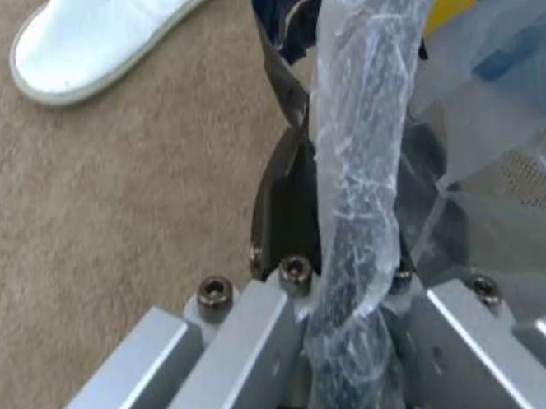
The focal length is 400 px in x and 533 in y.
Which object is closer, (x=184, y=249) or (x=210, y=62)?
(x=184, y=249)

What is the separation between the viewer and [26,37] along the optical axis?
1.328 ft

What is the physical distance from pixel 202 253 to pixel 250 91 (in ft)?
0.449

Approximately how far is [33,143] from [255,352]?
0.412m

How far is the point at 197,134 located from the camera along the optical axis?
40.9 centimetres

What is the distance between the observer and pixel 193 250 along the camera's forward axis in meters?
0.381

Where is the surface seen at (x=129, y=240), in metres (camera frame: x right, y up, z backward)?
(-0.135, -0.025, -0.383)

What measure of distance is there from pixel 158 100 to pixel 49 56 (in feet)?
0.361

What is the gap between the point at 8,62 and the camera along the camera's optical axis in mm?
429

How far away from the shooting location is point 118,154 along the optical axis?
0.404 m

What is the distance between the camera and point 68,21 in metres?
0.400

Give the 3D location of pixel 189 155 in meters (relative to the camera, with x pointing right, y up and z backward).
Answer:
(-0.084, 0.038, -0.403)

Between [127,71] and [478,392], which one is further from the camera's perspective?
[127,71]

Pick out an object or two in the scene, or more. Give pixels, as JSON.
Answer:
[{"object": "crinkled clear plastic bag", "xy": [365, 121]}]

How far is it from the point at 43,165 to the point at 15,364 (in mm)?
141

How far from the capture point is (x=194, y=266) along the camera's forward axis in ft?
1.239

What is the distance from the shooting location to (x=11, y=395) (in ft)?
1.154

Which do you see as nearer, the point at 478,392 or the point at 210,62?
the point at 478,392
